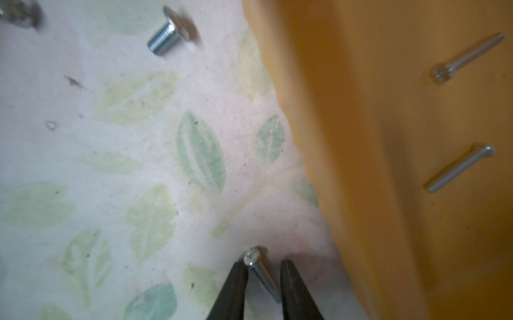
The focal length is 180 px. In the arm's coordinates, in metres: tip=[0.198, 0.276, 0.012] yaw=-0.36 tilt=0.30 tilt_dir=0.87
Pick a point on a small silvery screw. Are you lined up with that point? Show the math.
Small silvery screw: pixel (252, 258)
Going straight down, the gripper lands at: (260, 268)
Gap right in the image ≈ -0.004 m
Gap up in the image ≈ 0.005 m
Image right, in the arm's axes = (cos(yaw), sin(yaw)) = (cos(-0.36), sin(-0.36)) = (0.936, -0.352)
Image up, in the arm's axes = (-sin(yaw), cos(yaw)) = (0.352, 0.936)
Move = gap right × image right + gap up × image up = -0.004 × (0.936, -0.352) + 0.005 × (0.352, 0.936) = (-0.002, 0.006) m
Target = tip + move = (0.198, 0.276) + (-0.002, 0.006) = (0.196, 0.282) m
Distance to move = √((-0.002)² + 0.006²) = 0.006 m
Lined up (within 0.02 m)? 0.006 < 0.02, so yes
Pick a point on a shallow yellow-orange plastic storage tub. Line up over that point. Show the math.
Shallow yellow-orange plastic storage tub: pixel (382, 126)
Going straight down, the gripper lands at: (260, 268)
Gap right in the image ≈ 0.065 m
Gap up in the image ≈ 0.069 m
Image right, in the arm's axes = (cos(yaw), sin(yaw)) = (cos(-0.36), sin(-0.36)) = (0.936, -0.352)
Image up, in the arm's axes = (-sin(yaw), cos(yaw)) = (0.352, 0.936)
Move = gap right × image right + gap up × image up = 0.065 × (0.936, -0.352) + 0.069 × (0.352, 0.936) = (0.085, 0.042) m
Target = tip + move = (0.198, 0.276) + (0.085, 0.042) = (0.283, 0.318) m
Distance to move = √(0.085² + 0.042²) = 0.095 m
Lined up to begin with (within 0.02 m)? 0.095 ≥ 0.02, so no
